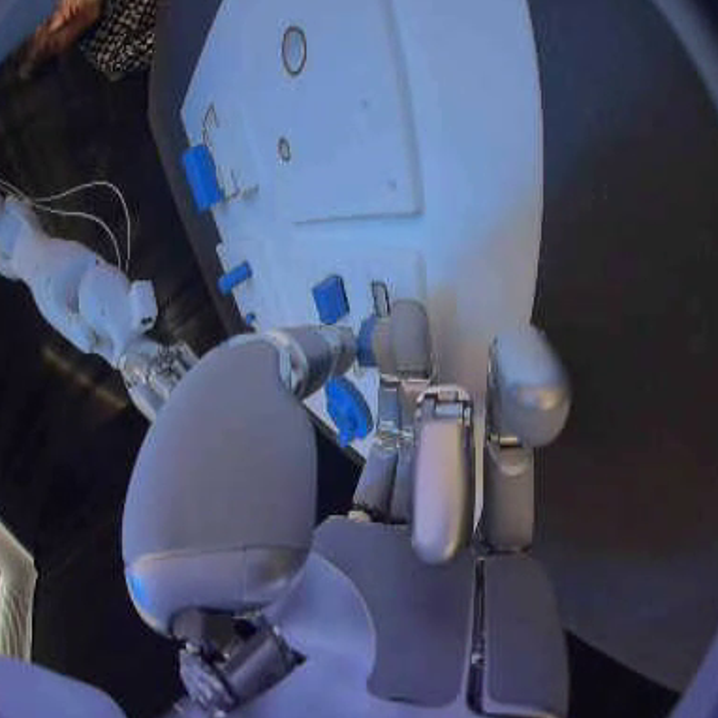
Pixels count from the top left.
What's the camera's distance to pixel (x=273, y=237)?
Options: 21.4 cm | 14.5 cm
21.4 cm
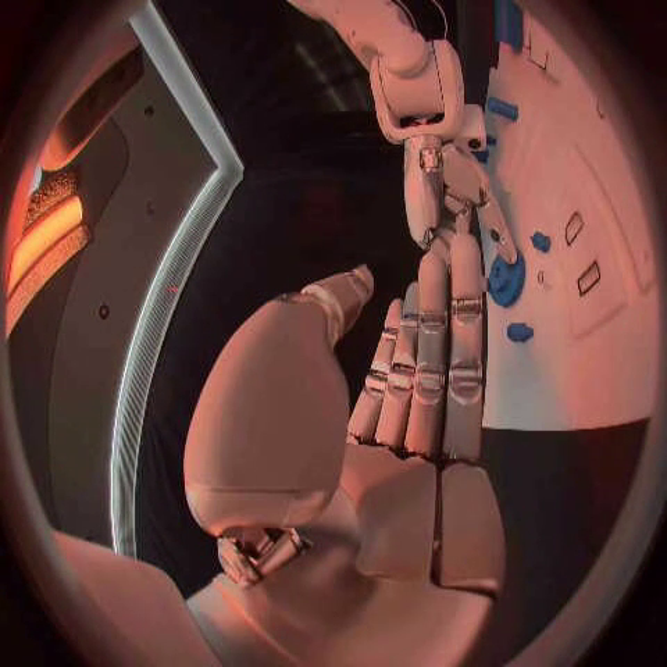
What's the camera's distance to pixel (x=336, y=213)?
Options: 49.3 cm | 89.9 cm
89.9 cm
